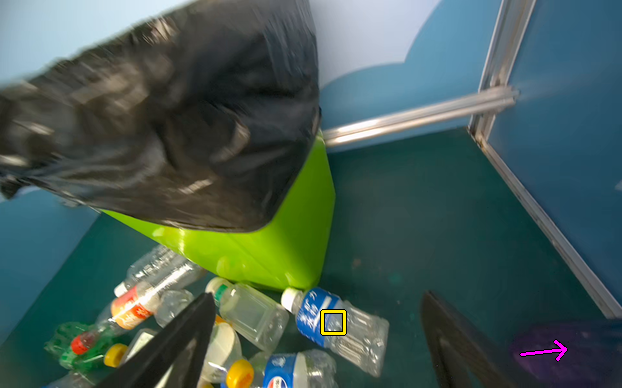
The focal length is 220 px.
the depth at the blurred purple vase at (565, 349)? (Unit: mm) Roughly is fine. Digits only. 188
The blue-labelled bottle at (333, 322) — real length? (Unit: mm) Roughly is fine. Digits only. 162
